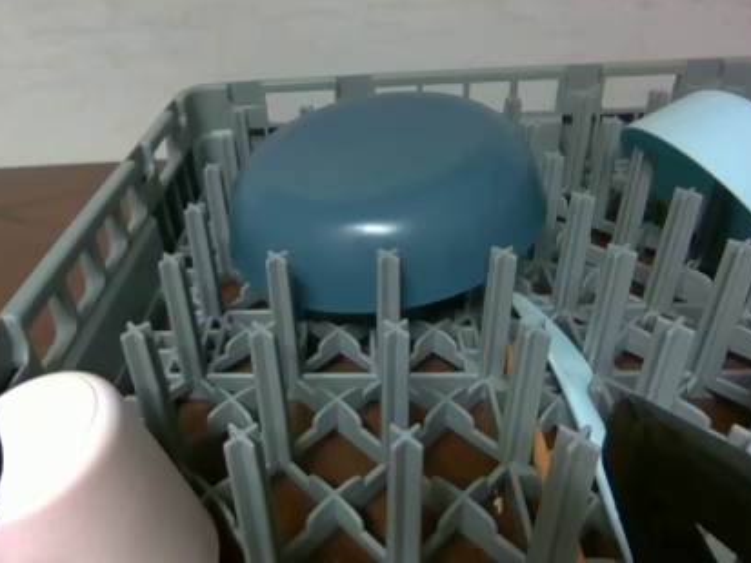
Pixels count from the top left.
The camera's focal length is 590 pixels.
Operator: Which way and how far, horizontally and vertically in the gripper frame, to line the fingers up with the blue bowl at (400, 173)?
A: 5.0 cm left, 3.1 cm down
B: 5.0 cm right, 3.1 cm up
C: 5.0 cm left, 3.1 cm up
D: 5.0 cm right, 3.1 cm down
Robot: D
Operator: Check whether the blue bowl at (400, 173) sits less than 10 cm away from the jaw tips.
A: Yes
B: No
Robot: B
